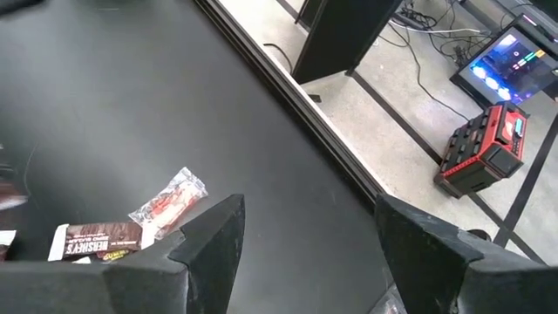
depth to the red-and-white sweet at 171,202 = 279 millimeters
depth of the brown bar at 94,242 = 241 millimeters
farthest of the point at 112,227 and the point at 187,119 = the point at 187,119
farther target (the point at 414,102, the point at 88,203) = the point at 414,102
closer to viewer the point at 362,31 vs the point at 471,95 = the point at 362,31
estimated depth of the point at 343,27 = 1375 millimeters
